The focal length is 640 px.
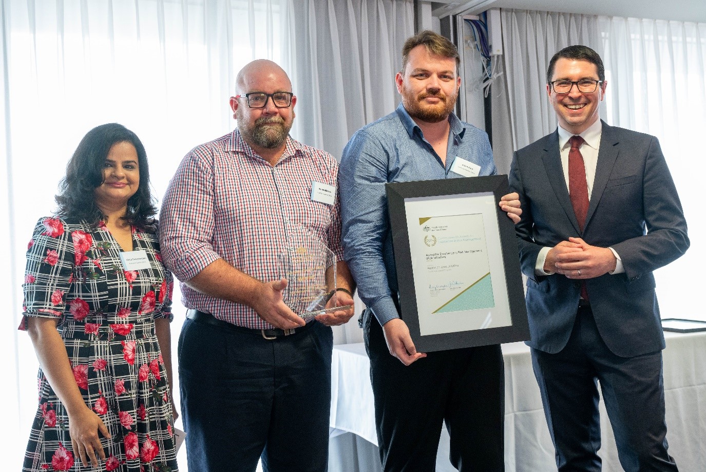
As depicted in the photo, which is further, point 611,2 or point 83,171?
point 611,2

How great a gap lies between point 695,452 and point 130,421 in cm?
282

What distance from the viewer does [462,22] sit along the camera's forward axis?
14.8ft

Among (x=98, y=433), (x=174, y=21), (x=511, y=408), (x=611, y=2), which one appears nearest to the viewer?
(x=98, y=433)

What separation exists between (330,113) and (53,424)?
8.57 feet

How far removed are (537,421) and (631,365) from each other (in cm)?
99

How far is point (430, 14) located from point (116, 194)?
2898mm

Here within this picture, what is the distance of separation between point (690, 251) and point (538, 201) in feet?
12.0

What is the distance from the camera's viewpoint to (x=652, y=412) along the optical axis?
218 cm

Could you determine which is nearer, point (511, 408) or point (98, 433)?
point (98, 433)

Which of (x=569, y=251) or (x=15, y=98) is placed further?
(x=15, y=98)

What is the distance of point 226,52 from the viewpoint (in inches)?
150

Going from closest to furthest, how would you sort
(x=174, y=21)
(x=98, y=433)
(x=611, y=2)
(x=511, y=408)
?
(x=98, y=433), (x=511, y=408), (x=174, y=21), (x=611, y=2)

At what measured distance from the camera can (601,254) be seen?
2131mm

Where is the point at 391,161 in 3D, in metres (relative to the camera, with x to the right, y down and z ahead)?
(0.13, -0.24, 2.09)

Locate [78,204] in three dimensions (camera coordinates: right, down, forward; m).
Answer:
(-0.89, -0.10, 2.08)

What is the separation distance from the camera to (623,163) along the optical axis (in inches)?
89.2

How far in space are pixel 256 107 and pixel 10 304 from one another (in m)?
2.03

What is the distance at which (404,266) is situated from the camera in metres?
1.94

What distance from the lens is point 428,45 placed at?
211 centimetres

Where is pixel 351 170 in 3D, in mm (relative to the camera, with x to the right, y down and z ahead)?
(-5, -217, 2115)

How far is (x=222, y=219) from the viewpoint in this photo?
212 cm

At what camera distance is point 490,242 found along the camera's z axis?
2.01m
